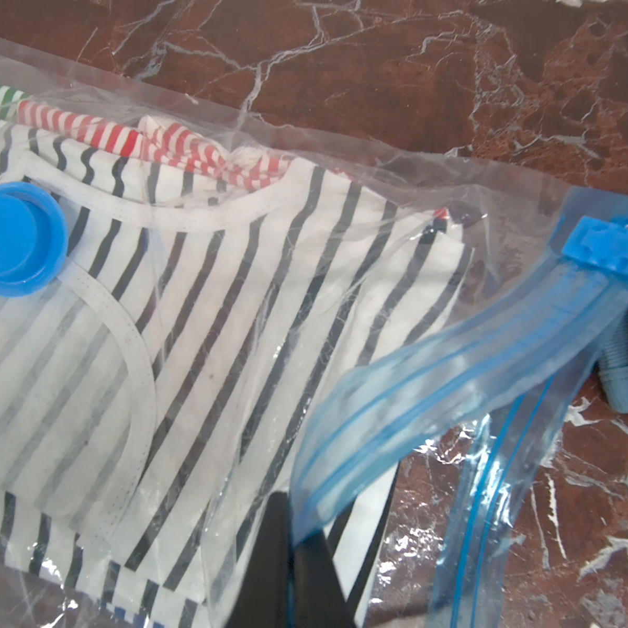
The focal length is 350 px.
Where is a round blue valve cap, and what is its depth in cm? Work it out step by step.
Pixel: (13, 238)
Opposite edges: (4, 183), (24, 295)
Size in the image = √((24 − 4)² + (295 − 183)²) = 114 px
Real size ≈ 5.2 cm
Distance from the camera = focal length × real size / size in the image = 350 × 5.2 / 114 = 16.0 cm
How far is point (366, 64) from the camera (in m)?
0.24
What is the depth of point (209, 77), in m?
0.24
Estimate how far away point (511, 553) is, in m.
0.17
